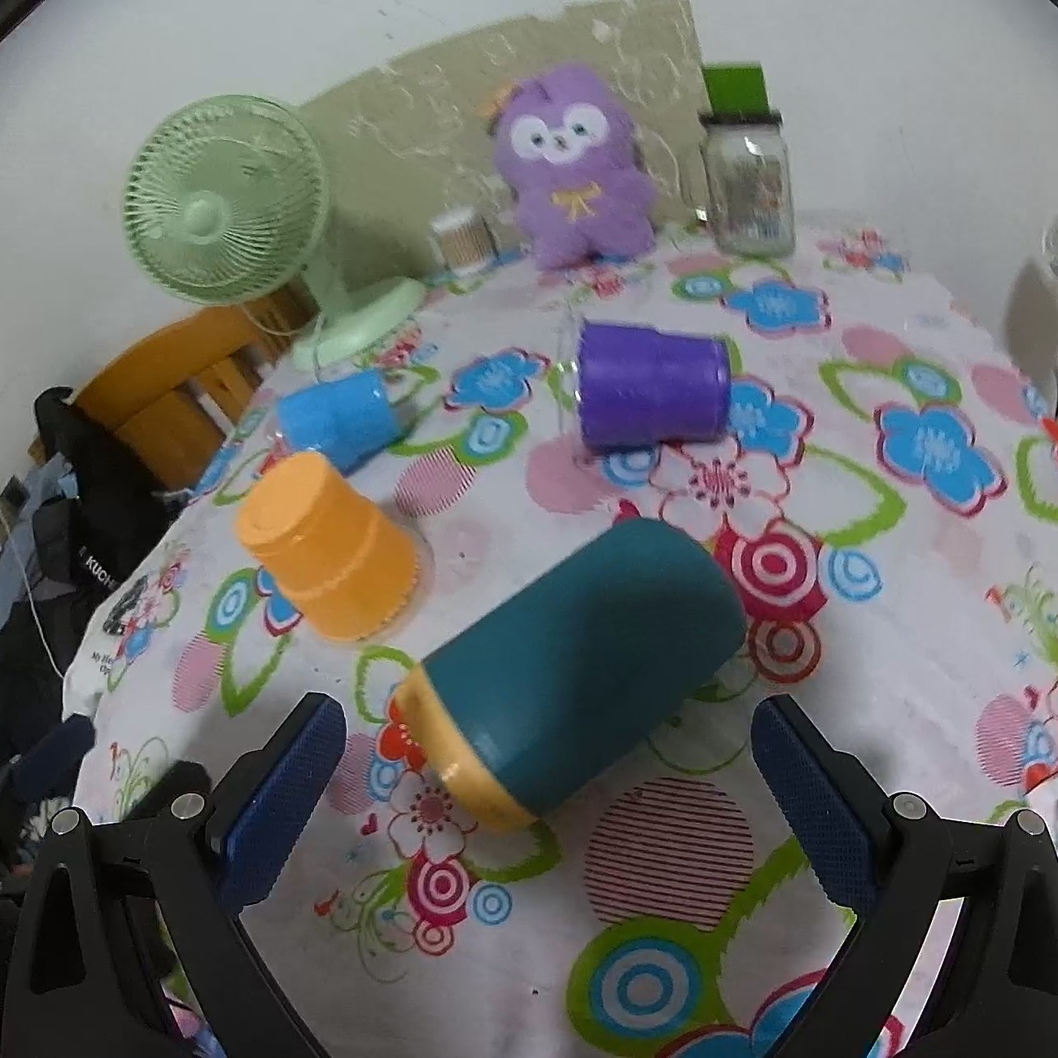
Query: Which direction should the blue cup located at [336, 420] be nudged, right or left, to bring it sideways toward the purple cup located at [653, 395] in the picture?
Result: Right
Query: In a depth image where larger numbers mean farther from the camera, which would have the smaller value, the teal cup located at [576, 668] or the blue cup located at [336, 420]?
Result: The teal cup
Query: Which direction, left or right, must x grow across the image so that the blue cup located at [336, 420] gets a smaller x than the purple cup located at [653, 395]?
Result: Right
Query: Assuming identical actual sizes, which would cover fewer pixels: the blue cup located at [336, 420] or the orange cup located at [328, 546]?
Result: The blue cup
Query: In OpenGL-style texture coordinates with v = 0 at the bottom of the image, which has the smaller v, the purple cup located at [653, 395] or the teal cup located at [576, 668]?
Result: The teal cup
